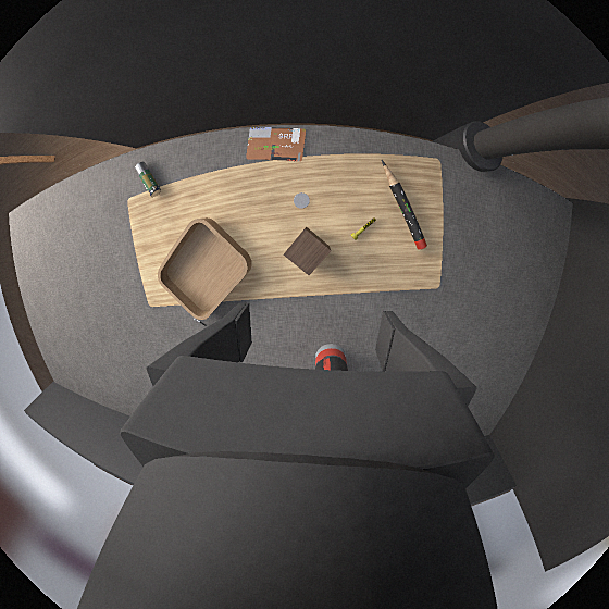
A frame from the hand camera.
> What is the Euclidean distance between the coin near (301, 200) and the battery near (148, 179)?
0.265 m
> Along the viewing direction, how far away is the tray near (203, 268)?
0.383 m
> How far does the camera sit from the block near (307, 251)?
0.322 m
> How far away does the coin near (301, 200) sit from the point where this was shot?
0.337 m
